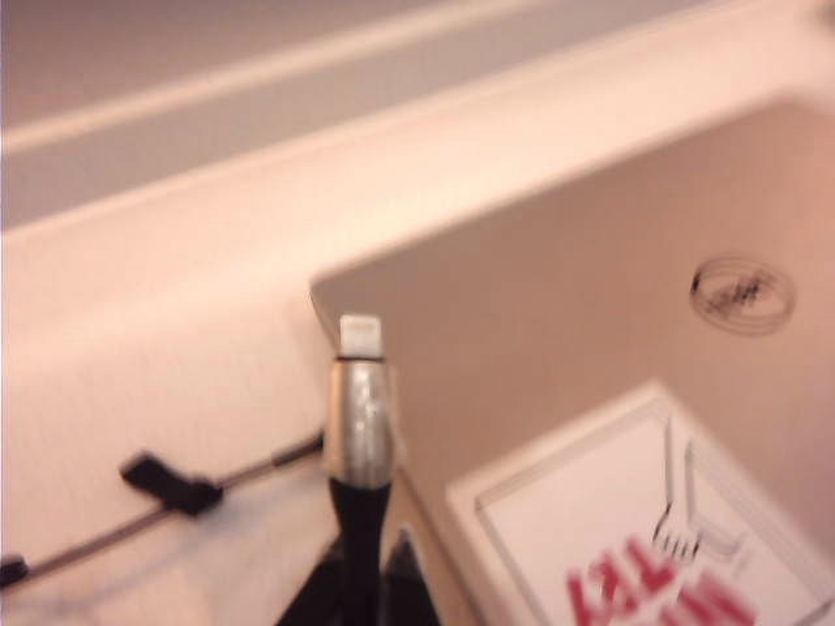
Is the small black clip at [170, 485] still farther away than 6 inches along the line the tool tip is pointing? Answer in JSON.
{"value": false}
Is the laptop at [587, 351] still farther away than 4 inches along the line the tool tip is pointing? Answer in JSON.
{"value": true}
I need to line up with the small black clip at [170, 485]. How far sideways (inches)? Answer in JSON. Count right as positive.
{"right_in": -3.6}
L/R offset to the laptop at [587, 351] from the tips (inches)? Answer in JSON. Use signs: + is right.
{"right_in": 2.9}
